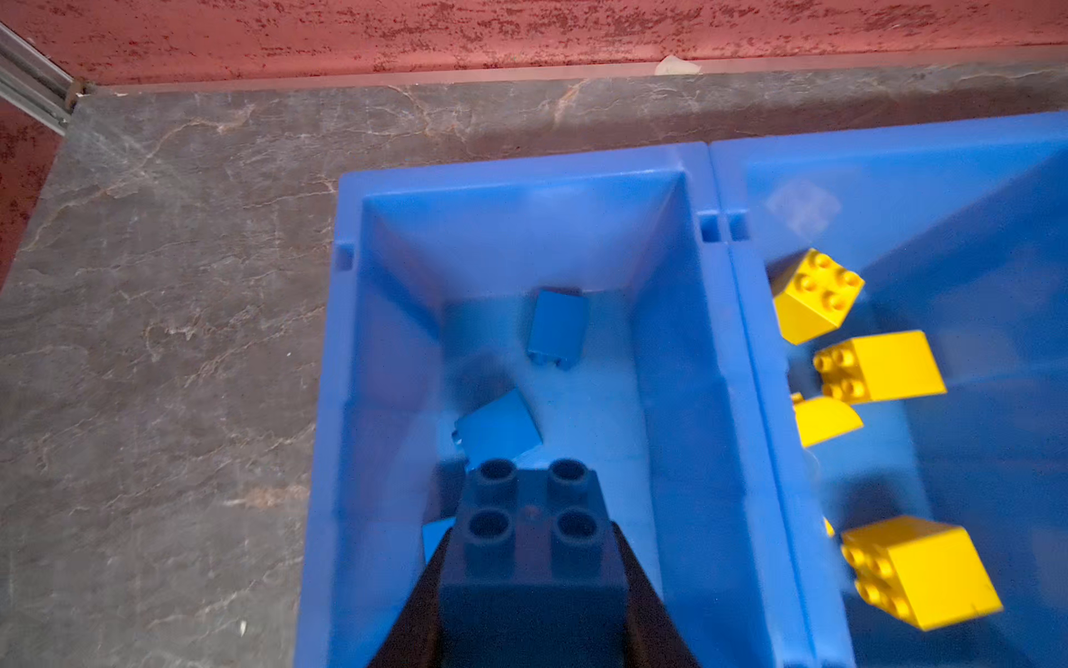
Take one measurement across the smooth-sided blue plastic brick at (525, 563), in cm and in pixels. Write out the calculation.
Real size ~ 3.1 cm
Edges: (444, 563), (622, 563)
Apparent size = 622 - 444 = 178 px
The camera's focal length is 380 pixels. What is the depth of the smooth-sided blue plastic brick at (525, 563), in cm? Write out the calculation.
Distance from the camera = focal length * real size / apparent size = 380 * 3.1 / 178 = 6.6 cm
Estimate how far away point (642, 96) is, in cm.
29.6
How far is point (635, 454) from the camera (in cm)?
22.5
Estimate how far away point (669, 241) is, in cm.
16.7
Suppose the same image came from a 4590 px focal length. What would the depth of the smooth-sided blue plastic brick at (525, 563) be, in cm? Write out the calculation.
Distance from the camera = focal length * real size / apparent size = 4590 * 3.1 / 178 = 79.9 cm
